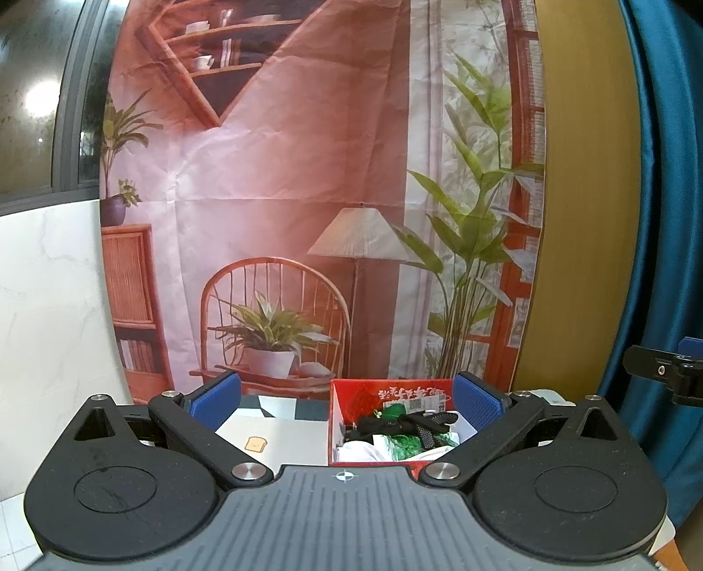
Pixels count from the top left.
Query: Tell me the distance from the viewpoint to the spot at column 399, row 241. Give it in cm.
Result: I'd estimate 76.8 centimeters.
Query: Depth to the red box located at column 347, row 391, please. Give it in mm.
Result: Approximately 614 millimeters.
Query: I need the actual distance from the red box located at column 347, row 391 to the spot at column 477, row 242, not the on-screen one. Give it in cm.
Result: It's about 48.0 centimeters.
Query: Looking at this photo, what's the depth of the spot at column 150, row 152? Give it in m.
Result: It's 0.686 meters away.
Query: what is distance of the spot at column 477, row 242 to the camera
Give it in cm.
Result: The spot at column 477, row 242 sits about 76.6 centimeters away.
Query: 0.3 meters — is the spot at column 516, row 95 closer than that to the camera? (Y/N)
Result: N
